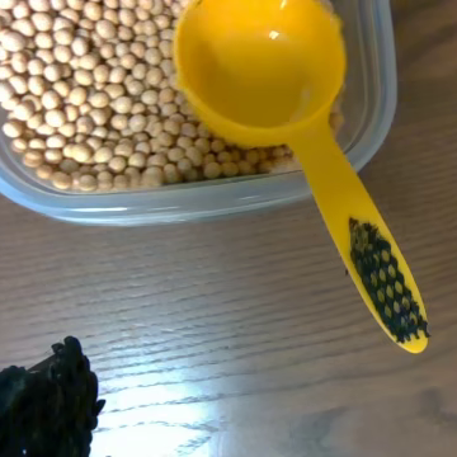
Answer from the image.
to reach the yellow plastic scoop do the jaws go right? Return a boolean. false
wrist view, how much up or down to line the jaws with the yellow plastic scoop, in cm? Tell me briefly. You need 6.7 cm up.
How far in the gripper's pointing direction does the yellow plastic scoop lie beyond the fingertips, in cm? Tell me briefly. Estimated 11.1 cm.
